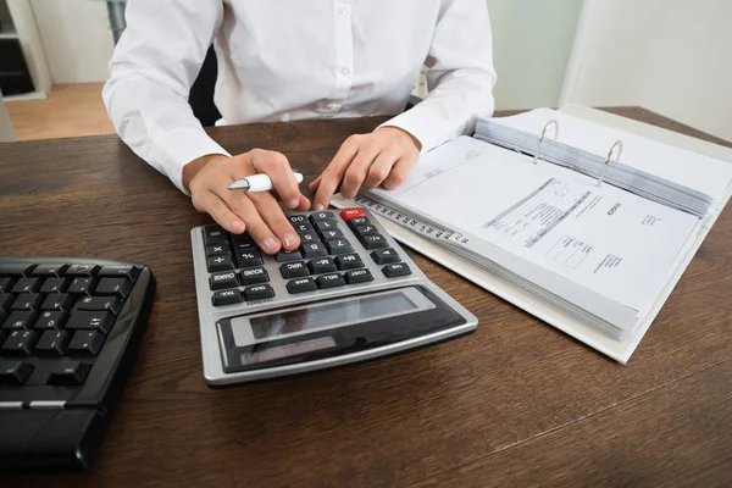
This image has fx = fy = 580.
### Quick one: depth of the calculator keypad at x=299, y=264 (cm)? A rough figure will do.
I'd say 40 cm.

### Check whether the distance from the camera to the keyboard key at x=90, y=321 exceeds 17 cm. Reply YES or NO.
YES

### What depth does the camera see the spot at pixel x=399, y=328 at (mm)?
Its depth is about 346 mm.

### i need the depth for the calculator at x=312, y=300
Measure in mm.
The calculator at x=312, y=300 sits about 367 mm away.

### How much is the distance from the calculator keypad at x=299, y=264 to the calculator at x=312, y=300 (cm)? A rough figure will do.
Close to 4 cm.

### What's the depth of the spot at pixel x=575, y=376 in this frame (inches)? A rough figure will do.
Depth: 14 in.

